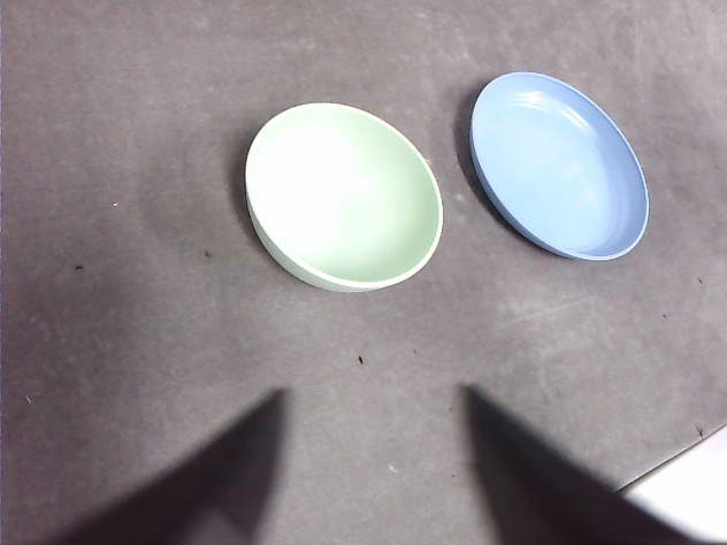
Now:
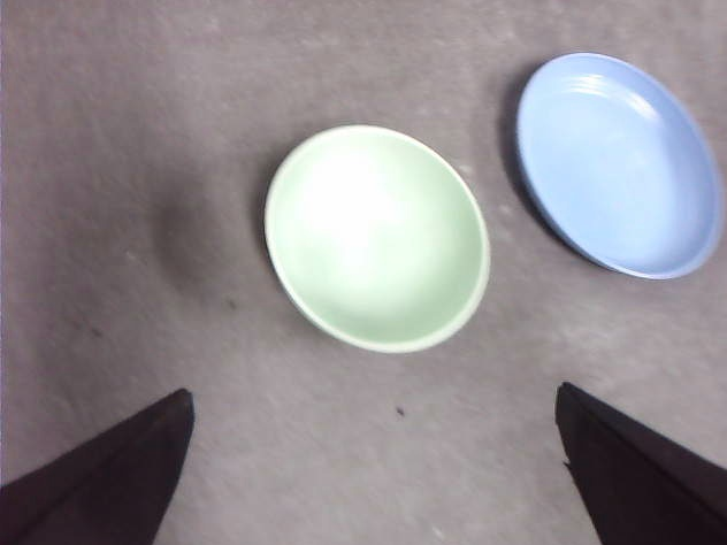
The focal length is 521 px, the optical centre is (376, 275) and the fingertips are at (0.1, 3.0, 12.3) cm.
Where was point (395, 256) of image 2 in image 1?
[359, 223]
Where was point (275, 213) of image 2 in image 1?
[253, 166]
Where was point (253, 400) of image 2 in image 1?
[223, 338]
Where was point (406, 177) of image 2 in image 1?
[372, 154]
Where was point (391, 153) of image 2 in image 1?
[360, 131]
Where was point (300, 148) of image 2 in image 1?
[277, 116]
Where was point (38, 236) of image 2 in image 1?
[33, 181]
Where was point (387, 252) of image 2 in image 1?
[352, 219]
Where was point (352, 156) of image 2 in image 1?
[324, 130]
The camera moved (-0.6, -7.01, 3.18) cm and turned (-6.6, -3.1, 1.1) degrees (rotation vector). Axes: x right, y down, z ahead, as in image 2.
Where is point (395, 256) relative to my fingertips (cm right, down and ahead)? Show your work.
Same point in image 1: (359, 223)
Lens distortion: small
Corrected for the turn = (359, 223) rotated by (6.6, 3.1, -1.1) degrees = (386, 161)
Shift in y = 161 - 256 = -95 px
Pixels from centre = 161 - 275 = -114 px
Depth = (focal length * move down - pixels from centre * move ahead) / shift = (521 * (-7.01) - (-114) * 3.18) / (-95) = (-3652.21 - (-362.52)) / (-95) = -3289.69 / (-95) = 34.6 cm
Right of the camera = (x - centre x) * depth / focal length = (395 - 376) * 34.6 / 521 = 1.3 cm
Down from the camera = (y - centre y) * depth / focal length = (256 - 275) * 34.6 / 521 = -1.3 cm
Offset = (right, down, depth) - fingertips = (1.3, -1.3, 34.6) - (0.1, 3.0, 12.3) = (1.2, -4.3, 22.3) cm
Between the fingers? no
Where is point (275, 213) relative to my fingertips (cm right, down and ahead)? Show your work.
Same point in image 1: (253, 166)
Lens distortion: small
Corrected for the turn = (253, 166) rotated by (6.6, 3.1, -1.1) degrees = (276, 105)
Shift in y = 105 - 213 = -108 px
Pixels from centre = 105 - 275 = -170 px
Depth = (focal length * move down - pixels from centre * move ahead) / shift = (521 * (-7.01) - (-170) * 3.18) / (-108) = (-3652.21 - (-540.6)) / (-108) = -3111.61 / (-108) = 28.8 cm
Right of the camera = (x - centre x) * depth / focal length = (275 - 376) * 28.8 / 521 = -5.6 cm
Down from the camera = (y - centre y) * depth / focal length = (213 - 275) * 28.8 / 521 = -3.4 cm
Offset = (right, down, depth) - fingertips = (-5.6, -3.4, 28.8) - (0.1, 3.0, 12.3) = (-5.7, -6.4, 16.5) cm
Between the fingers? no
